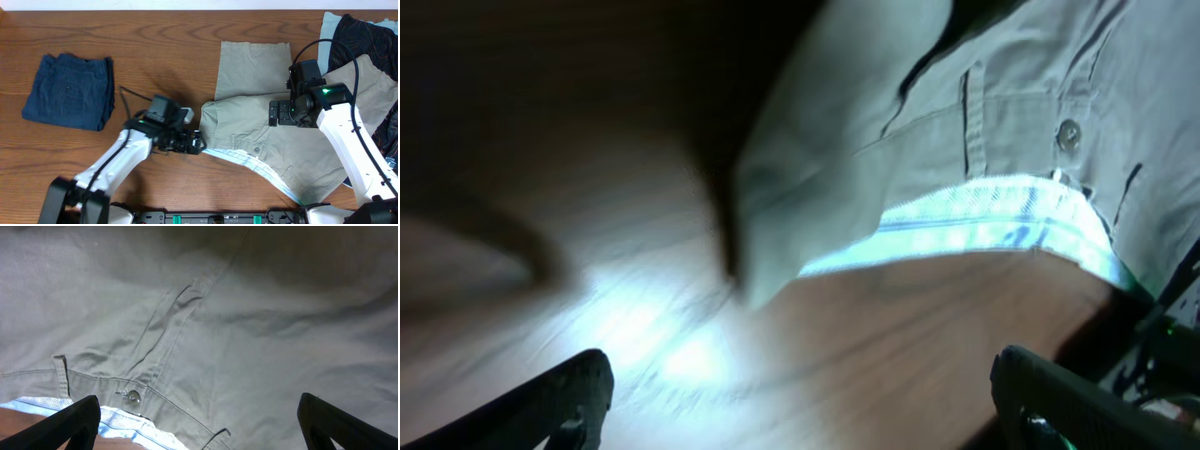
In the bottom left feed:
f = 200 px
The arm's lateral step to align the jaws with the button fly at x=130, y=394 is 78mm left.
By my estimate, the button fly at x=130, y=394 is 233mm from the camera.
